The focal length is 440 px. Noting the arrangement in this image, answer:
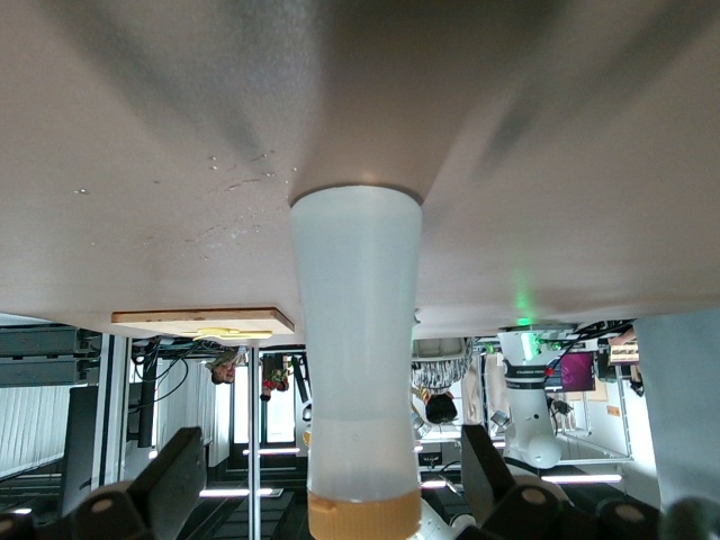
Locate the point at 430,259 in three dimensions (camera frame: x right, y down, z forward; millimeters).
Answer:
(57, -11, 370)

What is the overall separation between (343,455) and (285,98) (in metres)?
0.145

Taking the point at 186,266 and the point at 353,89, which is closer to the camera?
the point at 353,89

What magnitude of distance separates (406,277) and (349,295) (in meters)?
0.033

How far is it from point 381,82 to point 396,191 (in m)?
0.088

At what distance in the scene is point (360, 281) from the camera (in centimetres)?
20.3

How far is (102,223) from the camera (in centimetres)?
24.6

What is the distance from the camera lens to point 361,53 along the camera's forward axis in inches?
4.59

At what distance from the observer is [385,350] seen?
20.2 cm

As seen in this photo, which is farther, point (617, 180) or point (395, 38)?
point (617, 180)

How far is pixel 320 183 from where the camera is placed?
0.205 meters

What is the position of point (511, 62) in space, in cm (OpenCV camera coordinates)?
(4.2, -5.9, 12.2)

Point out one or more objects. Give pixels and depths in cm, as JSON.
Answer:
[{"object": "bottle", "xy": [359, 371], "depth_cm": 19.6}]

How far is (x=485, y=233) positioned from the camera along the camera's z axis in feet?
0.966

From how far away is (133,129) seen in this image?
0.150 meters

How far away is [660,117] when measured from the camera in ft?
0.505

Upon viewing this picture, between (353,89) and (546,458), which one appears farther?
(546,458)

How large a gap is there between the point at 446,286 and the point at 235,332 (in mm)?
473
